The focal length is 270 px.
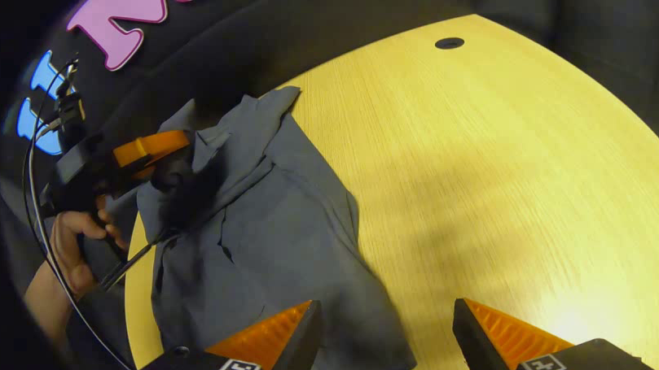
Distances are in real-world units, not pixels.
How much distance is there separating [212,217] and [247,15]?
0.402 metres

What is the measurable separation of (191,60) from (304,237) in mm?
466

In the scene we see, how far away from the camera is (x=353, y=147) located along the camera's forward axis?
0.308m

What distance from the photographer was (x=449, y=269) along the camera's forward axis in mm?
171

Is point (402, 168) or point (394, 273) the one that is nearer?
point (394, 273)

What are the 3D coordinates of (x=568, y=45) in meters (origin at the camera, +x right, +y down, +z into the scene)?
(0.522, -0.392, 0.325)

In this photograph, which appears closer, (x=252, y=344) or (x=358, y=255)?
(x=252, y=344)

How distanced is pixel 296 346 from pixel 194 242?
34.1cm

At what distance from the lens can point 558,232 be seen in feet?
0.450

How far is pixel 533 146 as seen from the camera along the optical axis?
0.187 m

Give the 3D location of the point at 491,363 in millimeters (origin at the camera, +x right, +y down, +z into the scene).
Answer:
(55, 75, 60)

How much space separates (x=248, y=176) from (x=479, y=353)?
1.181 feet

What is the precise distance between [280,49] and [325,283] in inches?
19.45

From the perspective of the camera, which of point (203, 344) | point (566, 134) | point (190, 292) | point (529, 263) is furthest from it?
point (190, 292)

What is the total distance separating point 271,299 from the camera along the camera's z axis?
0.234 metres

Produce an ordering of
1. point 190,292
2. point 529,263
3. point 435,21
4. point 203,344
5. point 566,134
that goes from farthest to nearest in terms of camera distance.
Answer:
point 435,21 > point 190,292 > point 203,344 > point 566,134 > point 529,263

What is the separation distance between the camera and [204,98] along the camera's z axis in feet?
1.761

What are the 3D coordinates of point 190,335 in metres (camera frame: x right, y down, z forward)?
(-0.202, 0.219, 0.259)

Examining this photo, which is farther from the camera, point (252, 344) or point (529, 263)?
point (529, 263)

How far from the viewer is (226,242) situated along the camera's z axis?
32.0 centimetres

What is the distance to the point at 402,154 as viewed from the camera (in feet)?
0.857

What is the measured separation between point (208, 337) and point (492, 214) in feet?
1.119

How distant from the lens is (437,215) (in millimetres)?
203
